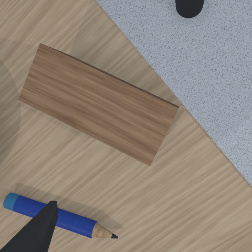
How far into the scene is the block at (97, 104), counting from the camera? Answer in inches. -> 9 inches.
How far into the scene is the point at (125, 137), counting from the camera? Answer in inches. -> 9 inches.
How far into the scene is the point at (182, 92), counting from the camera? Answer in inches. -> 37 inches.
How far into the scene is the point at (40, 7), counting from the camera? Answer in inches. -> 12 inches.
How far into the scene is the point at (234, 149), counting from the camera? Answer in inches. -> 36 inches.
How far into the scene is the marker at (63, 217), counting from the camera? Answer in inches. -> 12 inches.
